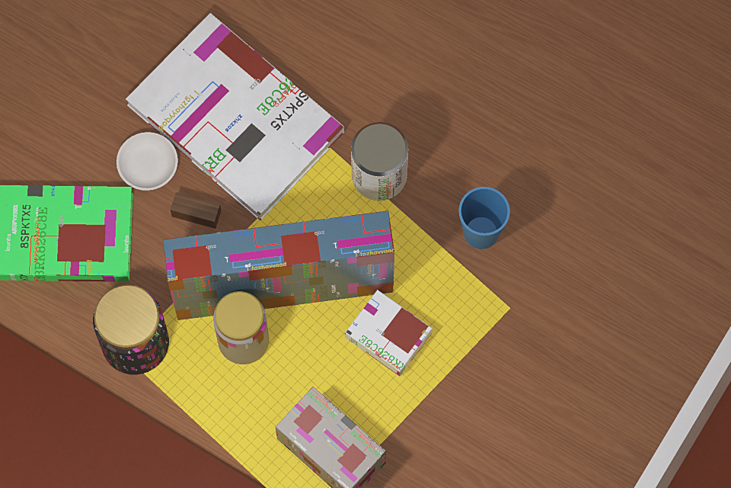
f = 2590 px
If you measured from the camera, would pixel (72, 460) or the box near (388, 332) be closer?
Should be the box near (388, 332).

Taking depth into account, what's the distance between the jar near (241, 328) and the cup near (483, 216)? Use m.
It's about 0.38 m.

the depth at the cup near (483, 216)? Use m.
About 3.42 m from the camera.

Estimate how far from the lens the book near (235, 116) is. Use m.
Around 3.44 m.

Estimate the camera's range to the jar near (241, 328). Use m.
I'd say 3.25 m.

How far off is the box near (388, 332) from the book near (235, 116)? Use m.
~0.36 m

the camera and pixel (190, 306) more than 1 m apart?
yes

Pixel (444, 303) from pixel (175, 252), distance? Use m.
Just about 0.39 m.

